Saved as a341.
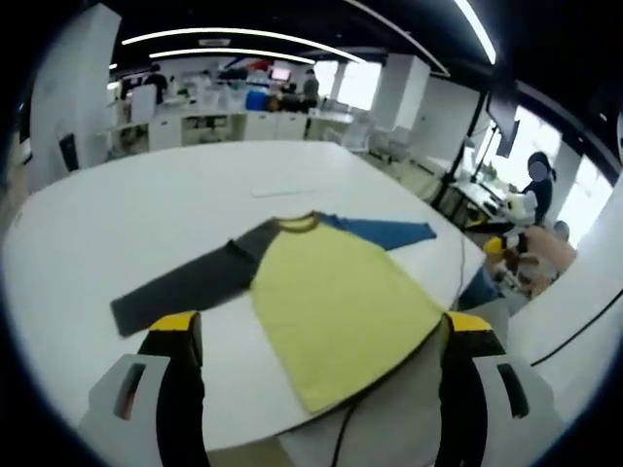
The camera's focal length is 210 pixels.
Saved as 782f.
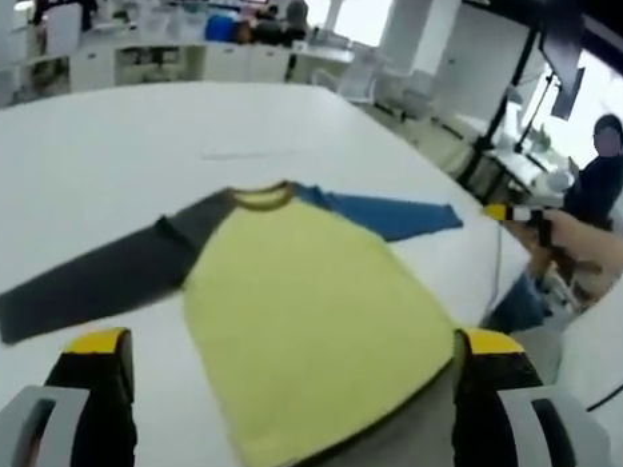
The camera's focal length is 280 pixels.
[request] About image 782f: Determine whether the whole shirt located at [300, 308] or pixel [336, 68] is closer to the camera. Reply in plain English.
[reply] the whole shirt located at [300, 308]
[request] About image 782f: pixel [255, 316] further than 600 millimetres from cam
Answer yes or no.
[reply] no
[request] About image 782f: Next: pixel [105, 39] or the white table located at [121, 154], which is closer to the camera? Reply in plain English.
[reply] I'd say the white table located at [121, 154].
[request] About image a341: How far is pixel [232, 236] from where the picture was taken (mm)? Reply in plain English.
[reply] Maybe 460 millimetres.
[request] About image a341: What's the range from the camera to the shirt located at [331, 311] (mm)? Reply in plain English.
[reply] 362 millimetres or so.
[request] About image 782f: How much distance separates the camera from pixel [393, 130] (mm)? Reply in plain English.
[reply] Maybe 3496 millimetres.
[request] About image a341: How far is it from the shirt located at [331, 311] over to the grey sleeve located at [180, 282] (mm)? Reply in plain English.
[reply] About 297 millimetres apart.
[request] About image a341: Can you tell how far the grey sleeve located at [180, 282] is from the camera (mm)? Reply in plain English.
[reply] Depth: 323 millimetres.
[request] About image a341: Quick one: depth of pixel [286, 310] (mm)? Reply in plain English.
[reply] I'd estimate 345 millimetres.
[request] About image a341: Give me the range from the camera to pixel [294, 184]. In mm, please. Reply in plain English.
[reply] Its depth is about 736 millimetres.
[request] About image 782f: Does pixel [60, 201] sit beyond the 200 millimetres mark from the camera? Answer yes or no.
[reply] yes
